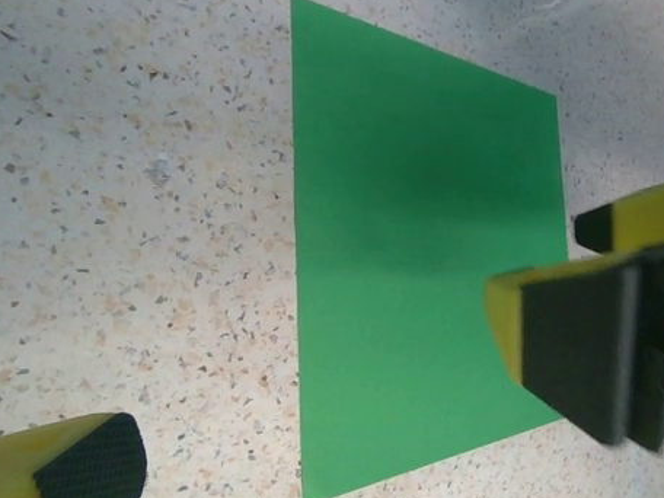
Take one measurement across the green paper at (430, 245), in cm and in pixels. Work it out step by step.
True span: about 19.5 cm
Opposite edges: (426, 47), (436, 460)
Apparent span = sqrt((436 - 426)^2 + (460 - 47)^2) = 413 px
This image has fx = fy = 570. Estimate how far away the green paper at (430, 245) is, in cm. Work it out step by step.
Depth = focal length * true span / apparent span = 570 * 19.5 / 413 = 26.9 cm
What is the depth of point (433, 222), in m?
0.269
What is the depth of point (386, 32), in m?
0.261
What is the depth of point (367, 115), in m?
0.247
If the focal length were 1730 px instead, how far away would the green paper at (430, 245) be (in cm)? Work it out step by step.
Depth = focal length * true span / apparent span = 1730 * 19.5 / 413 = 81.7 cm
